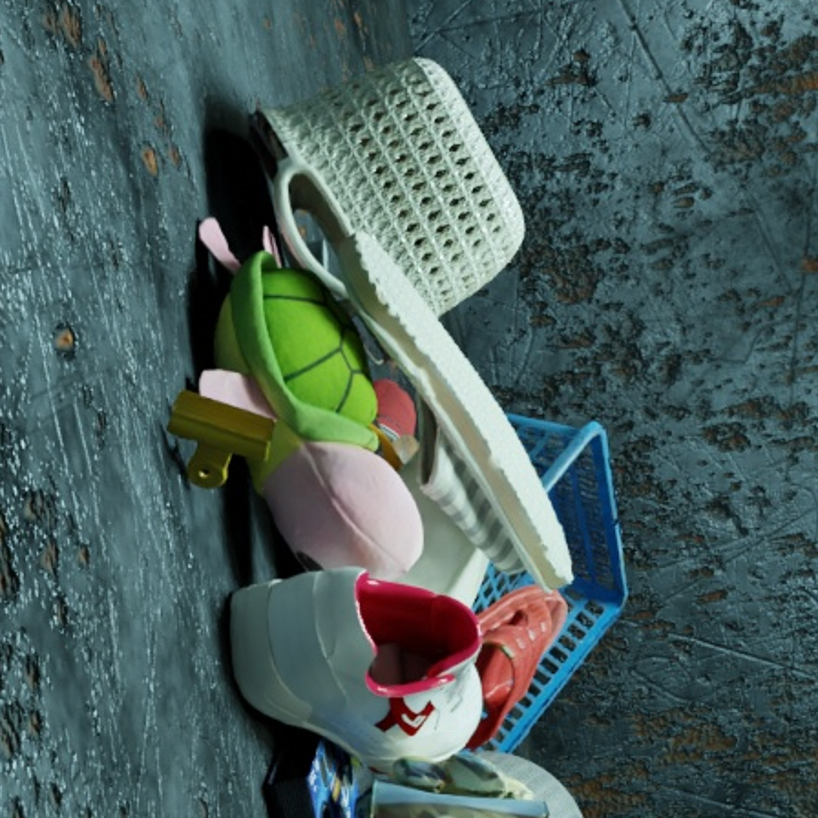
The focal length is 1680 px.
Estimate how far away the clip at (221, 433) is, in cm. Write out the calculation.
Opposite edges: (167, 428), (274, 428)
Real size parallel to the image plane ≈ 5.4 cm
Apparent size = 274 - 167 = 107 px
Depth = focal length × real size / apparent size = 1680 × 5.4 / 107 = 84.8 cm
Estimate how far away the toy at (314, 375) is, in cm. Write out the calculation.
Opposite edges: (204, 220), (405, 574)
Real size parallel to the image plane ≈ 23.6 cm
Apparent size = √((405 - 204)² + (574 - 220)²) = 407 px
Depth = focal length × real size / apparent size = 1680 × 23.6 / 407 = 97.4 cm
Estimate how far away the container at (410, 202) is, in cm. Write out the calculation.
Opposite edges: (321, 90), (494, 278)
Real size parallel to the image plane ≈ 17.3 cm
Apparent size = √((494 - 321)² + (278 - 90)²) = 255 px
Depth = focal length × real size / apparent size = 1680 × 17.3 / 255 = 114.0 cm
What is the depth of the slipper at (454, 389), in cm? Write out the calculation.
Opposite edges: (349, 234), (571, 576)
Real size parallel to the image plane ≈ 25.1 cm
Apparent size = √((571 - 349)² + (576 - 234)²) = 408 px
Depth = focal length × real size / apparent size = 1680 × 25.1 / 408 = 103.4 cm
